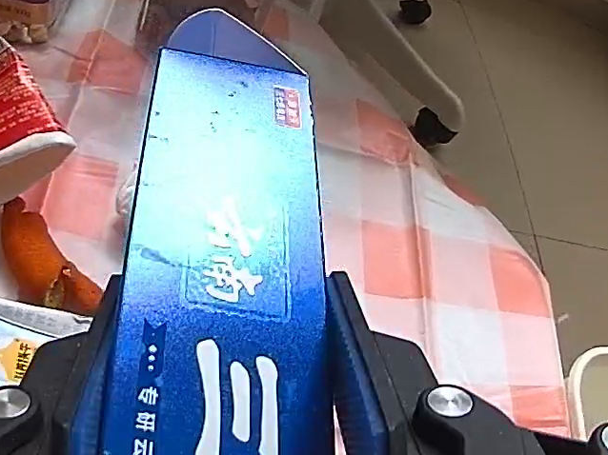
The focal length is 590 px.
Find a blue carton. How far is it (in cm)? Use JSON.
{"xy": [217, 401], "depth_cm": 9.2}
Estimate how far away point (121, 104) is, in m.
0.40
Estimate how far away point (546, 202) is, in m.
0.87
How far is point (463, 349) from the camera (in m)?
0.35
